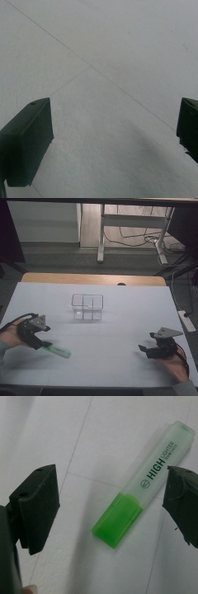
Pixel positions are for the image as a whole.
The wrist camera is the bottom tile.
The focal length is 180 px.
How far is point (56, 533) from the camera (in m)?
0.15
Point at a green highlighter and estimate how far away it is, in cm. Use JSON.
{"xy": [141, 493], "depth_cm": 14.2}
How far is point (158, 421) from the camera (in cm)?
16.5
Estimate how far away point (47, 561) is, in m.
0.15
